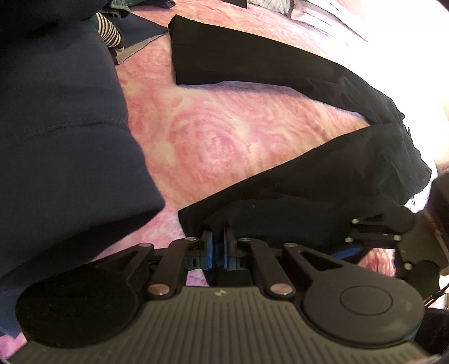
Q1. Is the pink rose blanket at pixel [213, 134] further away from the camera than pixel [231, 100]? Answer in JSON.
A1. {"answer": false}

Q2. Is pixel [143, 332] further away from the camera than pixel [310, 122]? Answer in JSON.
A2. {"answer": false}

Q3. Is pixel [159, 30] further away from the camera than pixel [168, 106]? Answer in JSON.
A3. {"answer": true}

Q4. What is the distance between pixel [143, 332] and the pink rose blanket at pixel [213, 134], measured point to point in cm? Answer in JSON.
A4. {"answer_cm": 21.4}

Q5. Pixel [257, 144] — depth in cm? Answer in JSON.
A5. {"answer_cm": 25.4}

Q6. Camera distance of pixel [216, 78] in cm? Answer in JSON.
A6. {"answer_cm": 26.6}

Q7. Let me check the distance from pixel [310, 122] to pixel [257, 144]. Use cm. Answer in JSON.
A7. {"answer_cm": 14.2}

